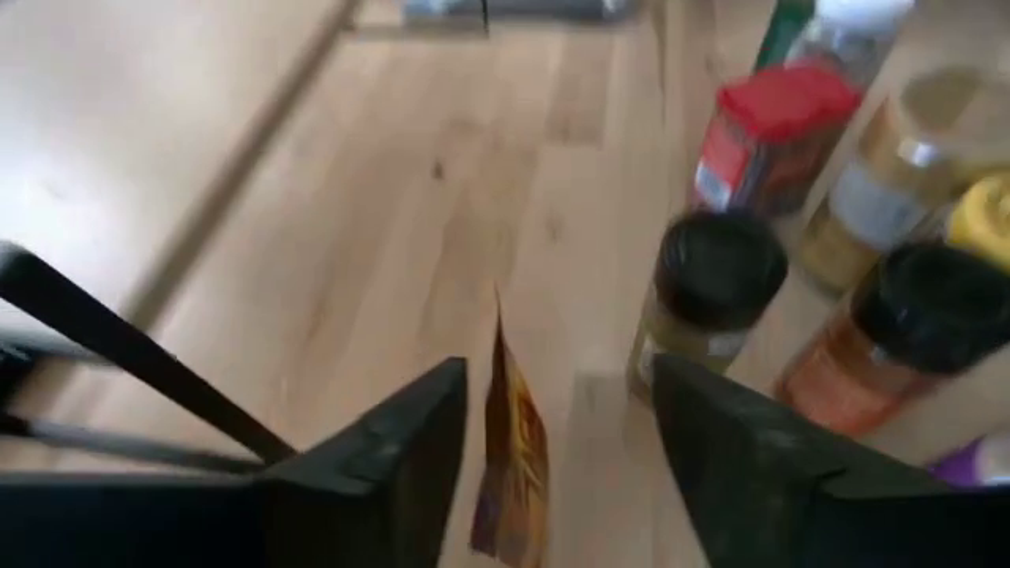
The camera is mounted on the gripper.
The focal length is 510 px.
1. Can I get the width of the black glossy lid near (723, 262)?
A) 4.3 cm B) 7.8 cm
A) 4.3 cm
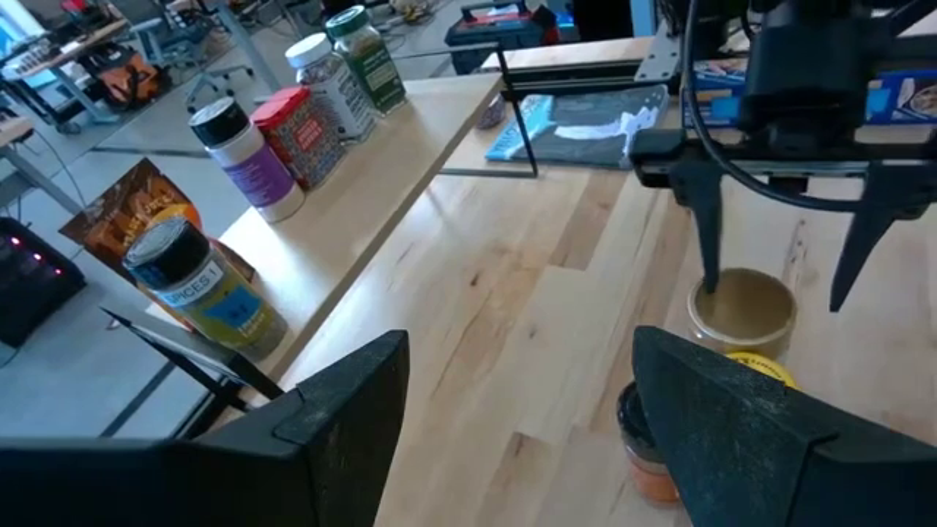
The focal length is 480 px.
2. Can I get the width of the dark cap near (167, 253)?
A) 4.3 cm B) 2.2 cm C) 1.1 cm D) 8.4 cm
A) 4.3 cm
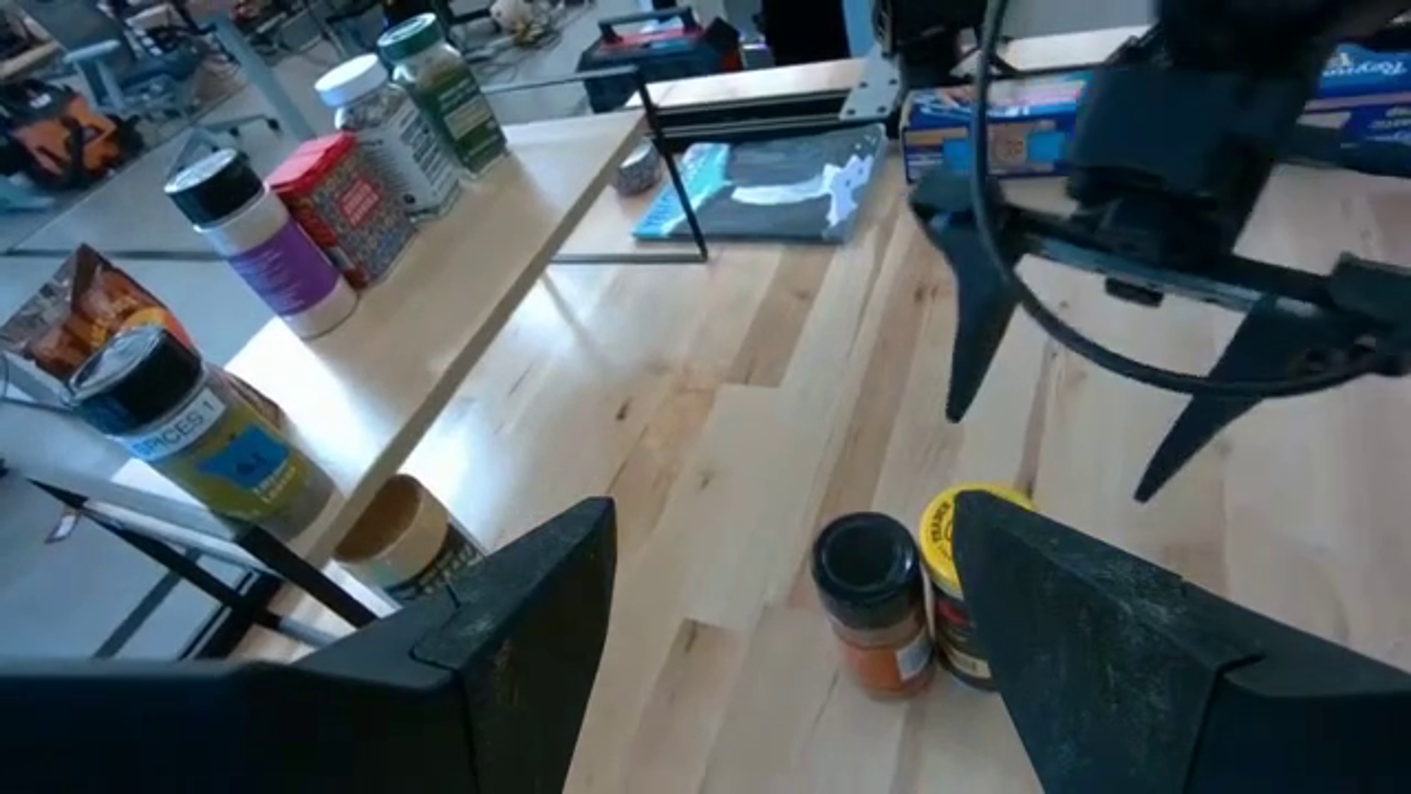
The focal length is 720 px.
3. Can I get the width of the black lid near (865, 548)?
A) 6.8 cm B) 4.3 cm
B) 4.3 cm
